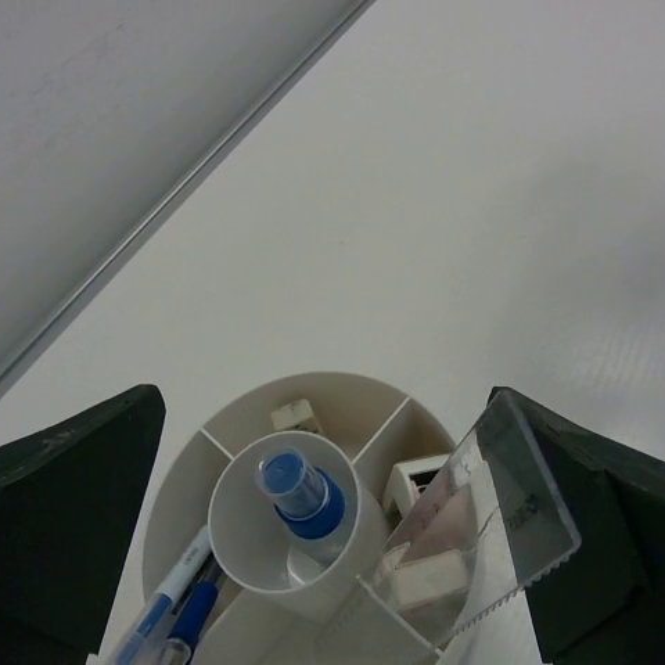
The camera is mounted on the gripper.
> Operator question: is the blue pen at [182, 640] on the right of the gripper? (yes/no)
no
> Work out how far the gripper fingertips are from the blue-capped bottle.
5 cm
